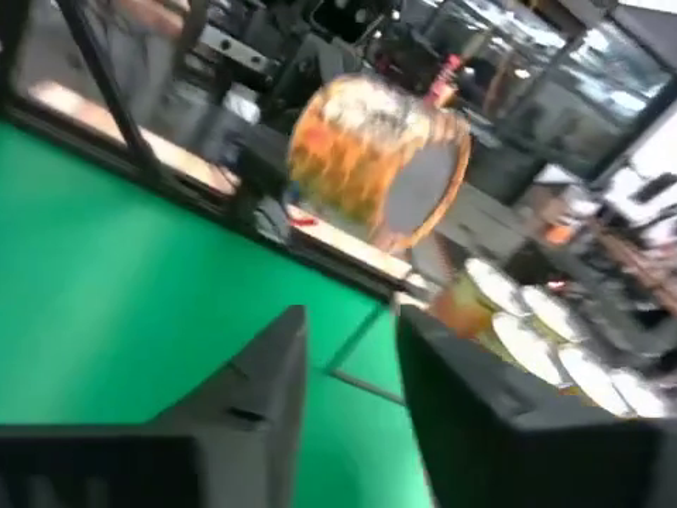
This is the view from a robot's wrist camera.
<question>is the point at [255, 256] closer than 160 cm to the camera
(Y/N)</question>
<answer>Y</answer>
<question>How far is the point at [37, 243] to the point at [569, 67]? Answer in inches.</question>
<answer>about 176.8 in</answer>
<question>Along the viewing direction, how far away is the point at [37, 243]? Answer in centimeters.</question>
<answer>about 46.7 cm</answer>
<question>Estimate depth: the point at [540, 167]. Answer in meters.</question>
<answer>about 4.357 m</answer>
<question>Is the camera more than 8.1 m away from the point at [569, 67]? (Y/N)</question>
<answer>N</answer>
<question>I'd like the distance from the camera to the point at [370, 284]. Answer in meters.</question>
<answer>about 0.782 m</answer>
